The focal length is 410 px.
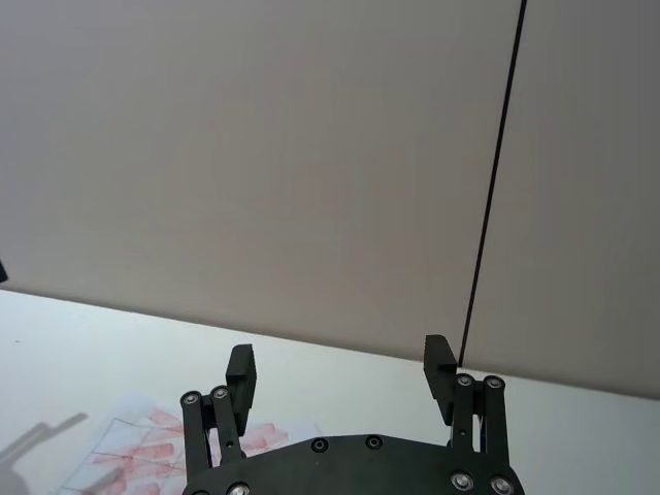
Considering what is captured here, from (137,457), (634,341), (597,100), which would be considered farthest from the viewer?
(634,341)

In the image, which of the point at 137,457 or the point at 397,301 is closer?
the point at 137,457

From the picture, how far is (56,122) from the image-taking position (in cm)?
45.6

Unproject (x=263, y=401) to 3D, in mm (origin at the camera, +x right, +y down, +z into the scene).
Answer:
(-64, 152, 399)

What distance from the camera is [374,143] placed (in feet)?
1.207

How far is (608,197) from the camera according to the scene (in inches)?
13.08

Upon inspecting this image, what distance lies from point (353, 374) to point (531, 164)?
26.5 cm

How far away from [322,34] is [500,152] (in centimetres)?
18.1

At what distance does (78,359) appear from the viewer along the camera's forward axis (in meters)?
0.444

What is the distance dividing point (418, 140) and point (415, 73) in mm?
55

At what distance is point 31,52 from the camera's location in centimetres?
42.5

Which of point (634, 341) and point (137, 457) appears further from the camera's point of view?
point (634, 341)

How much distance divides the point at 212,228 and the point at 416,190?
229mm

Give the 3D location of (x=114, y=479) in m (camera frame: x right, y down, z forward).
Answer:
(-0.177, 0.192, 0.334)

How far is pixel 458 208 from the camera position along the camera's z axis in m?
0.372

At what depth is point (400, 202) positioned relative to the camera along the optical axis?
385 mm

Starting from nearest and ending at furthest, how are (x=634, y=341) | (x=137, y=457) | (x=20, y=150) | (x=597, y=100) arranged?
1. (x=597, y=100)
2. (x=137, y=457)
3. (x=634, y=341)
4. (x=20, y=150)

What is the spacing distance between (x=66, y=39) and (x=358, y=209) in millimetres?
342

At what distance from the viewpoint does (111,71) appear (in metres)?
0.410

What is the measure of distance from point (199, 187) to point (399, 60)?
0.242 m

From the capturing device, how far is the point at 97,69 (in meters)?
0.413

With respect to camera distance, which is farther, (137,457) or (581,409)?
(581,409)

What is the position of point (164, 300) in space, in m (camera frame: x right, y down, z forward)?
(-0.212, 0.068, 0.524)
